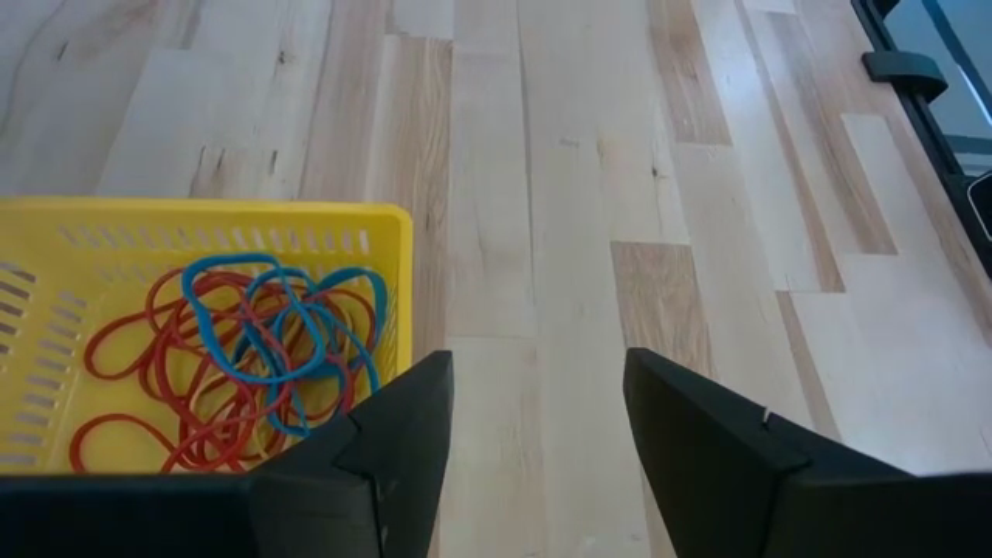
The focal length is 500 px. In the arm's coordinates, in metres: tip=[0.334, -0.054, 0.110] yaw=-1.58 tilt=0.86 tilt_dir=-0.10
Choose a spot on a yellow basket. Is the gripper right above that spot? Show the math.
Yellow basket: at (90, 247)
Going straight down, the gripper lands at: (495, 464)
Offset right in the picture ≈ -0.167 m
Offset up in the picture ≈ 0.074 m
Picture right, in the arm's axes = (cos(yaw), sin(yaw)) = (cos(-1.58), sin(-1.58)) = (-0.009, -1.000)
Picture up, in the arm's axes = (-sin(yaw), cos(yaw)) = (1.000, -0.009)
Move = offset right × picture right + offset up × picture up = -0.167 × (-0.009, -1.000) + 0.074 × (1.000, -0.009) = (0.076, 0.166) m
Target = tip + move = (0.334, -0.054) + (0.076, 0.166) = (0.410, 0.112) m
Length of the move = √(0.076² + 0.166²) = 0.183 m
Lined up (within 0.02 m)? 0.183 ≥ 0.02, so no
